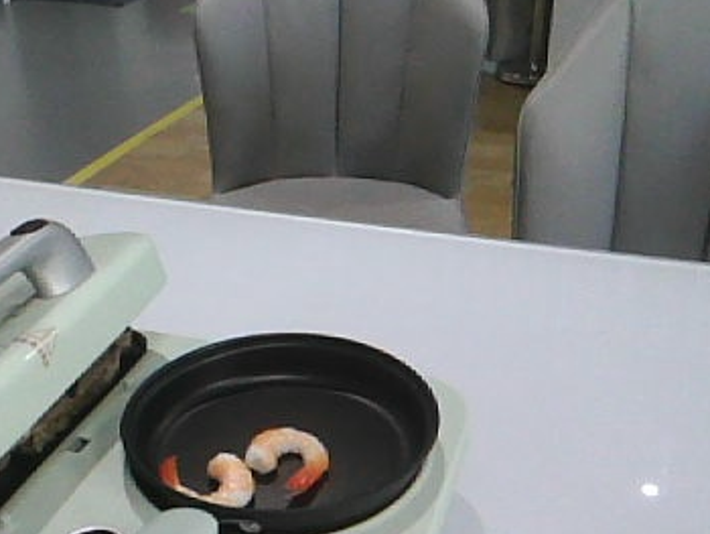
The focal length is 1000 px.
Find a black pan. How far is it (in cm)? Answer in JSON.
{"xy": [331, 388], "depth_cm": 57.0}
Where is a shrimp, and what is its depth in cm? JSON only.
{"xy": [274, 441], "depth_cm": 51.4}
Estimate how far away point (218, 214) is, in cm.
93.1
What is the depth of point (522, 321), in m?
0.752
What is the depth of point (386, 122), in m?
1.740
